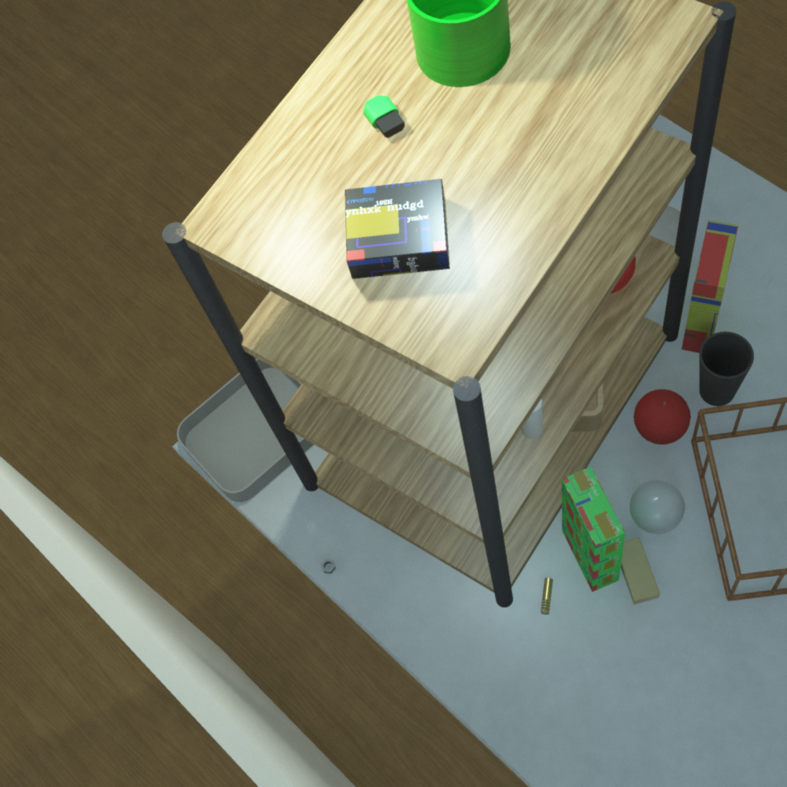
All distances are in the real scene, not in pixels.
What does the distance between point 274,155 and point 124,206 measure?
1.756 meters

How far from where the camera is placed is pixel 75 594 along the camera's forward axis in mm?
2287

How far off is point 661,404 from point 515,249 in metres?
0.572

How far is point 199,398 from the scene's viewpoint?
8.002 ft

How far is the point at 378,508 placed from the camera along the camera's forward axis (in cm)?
149.4

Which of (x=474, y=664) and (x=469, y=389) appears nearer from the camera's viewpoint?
(x=469, y=389)

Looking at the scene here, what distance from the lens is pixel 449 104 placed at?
3.345ft

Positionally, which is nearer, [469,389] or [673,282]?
[469,389]

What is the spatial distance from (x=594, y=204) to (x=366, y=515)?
657 mm

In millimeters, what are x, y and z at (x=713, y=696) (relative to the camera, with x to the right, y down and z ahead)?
(374, 354, 1354)

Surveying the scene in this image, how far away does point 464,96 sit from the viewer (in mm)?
1021

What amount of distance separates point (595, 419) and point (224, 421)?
50.3cm

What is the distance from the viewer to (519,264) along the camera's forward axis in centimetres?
94.0

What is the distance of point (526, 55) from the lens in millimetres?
1031

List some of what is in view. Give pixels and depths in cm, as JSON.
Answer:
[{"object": "block", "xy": [638, 572], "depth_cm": 140.8}, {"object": "cup", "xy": [723, 362], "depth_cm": 149.4}]

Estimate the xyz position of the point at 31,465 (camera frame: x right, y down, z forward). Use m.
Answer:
(-0.758, 0.151, 2.424)

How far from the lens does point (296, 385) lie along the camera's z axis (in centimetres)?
160.2

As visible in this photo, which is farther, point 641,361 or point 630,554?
point 641,361
